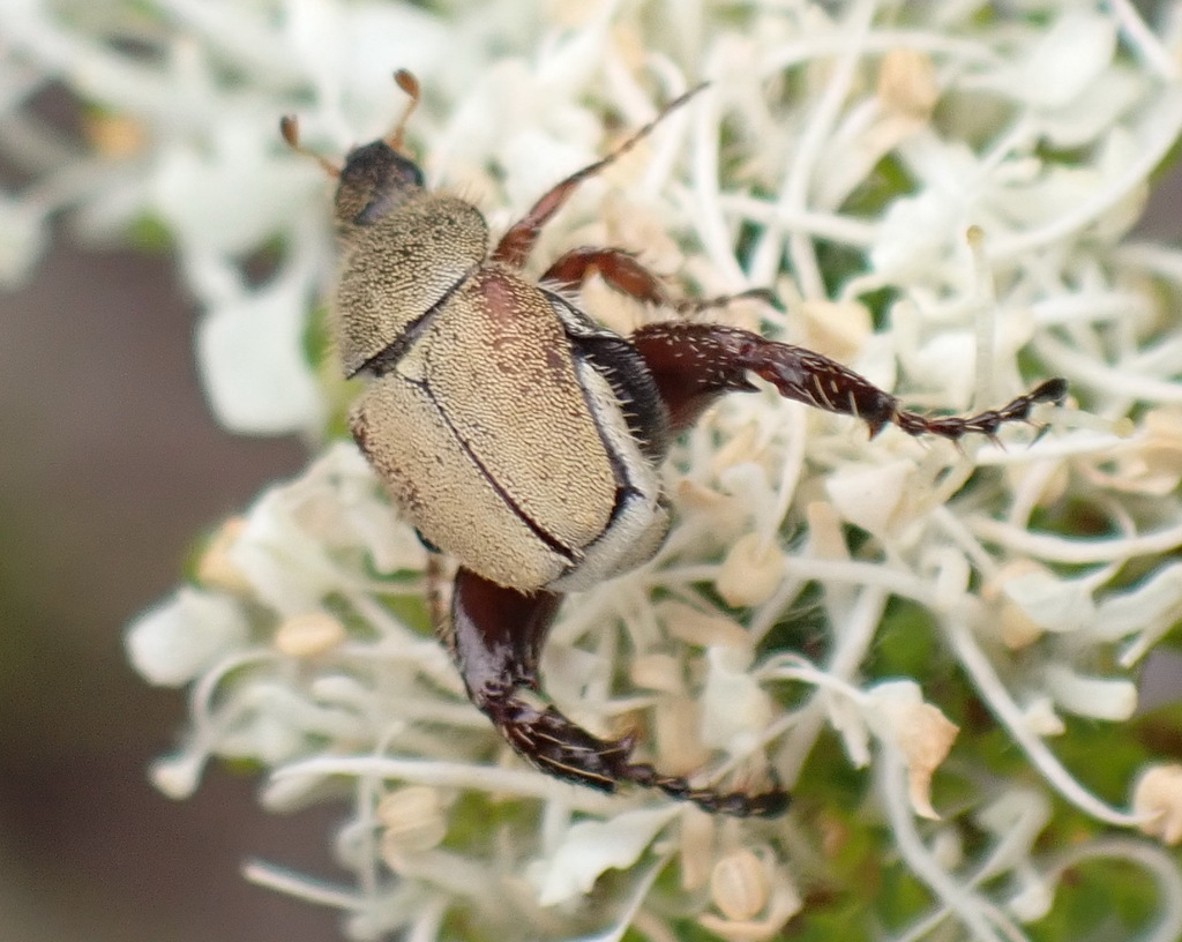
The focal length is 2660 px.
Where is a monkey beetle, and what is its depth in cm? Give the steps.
Pixel: (540, 426)
Opposite edges: (398, 77), (753, 809)
Span in pixels = sqrt((753 - 398)^2 + (809 - 77)^2) = 814 px
True span: about 1.1 cm
Depth = focal length * true span / span in pixels = 2660 * 1.1 / 814 = 3.6 cm
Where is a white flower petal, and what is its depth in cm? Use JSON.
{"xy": [259, 363], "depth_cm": 4.6}
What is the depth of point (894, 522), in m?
0.037
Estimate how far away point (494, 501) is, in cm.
3.5
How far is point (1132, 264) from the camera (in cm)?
4.0
